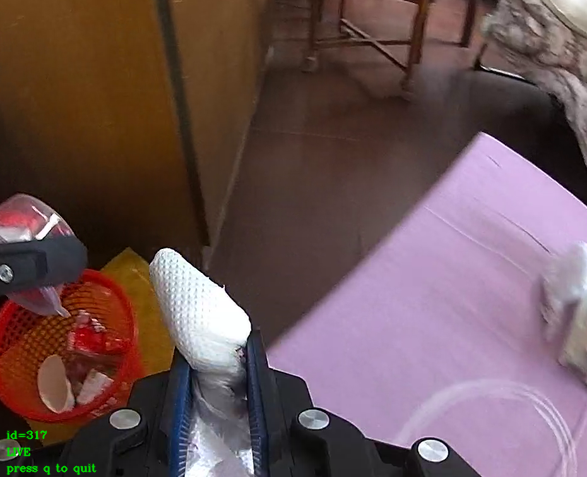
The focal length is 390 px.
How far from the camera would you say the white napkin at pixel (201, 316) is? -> Depth: 10.5 cm.
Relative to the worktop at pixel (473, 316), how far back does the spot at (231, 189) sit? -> My estimate is 73.6 cm.
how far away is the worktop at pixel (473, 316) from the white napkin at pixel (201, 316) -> 23.8 cm
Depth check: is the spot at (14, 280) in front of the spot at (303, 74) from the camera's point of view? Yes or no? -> yes
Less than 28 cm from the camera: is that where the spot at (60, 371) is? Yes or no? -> no
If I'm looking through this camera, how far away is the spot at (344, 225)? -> 98.6 cm from the camera.
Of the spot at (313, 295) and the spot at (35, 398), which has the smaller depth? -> The spot at (35, 398), by the look of it.
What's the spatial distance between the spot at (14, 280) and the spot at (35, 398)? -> Just about 45.9 cm.
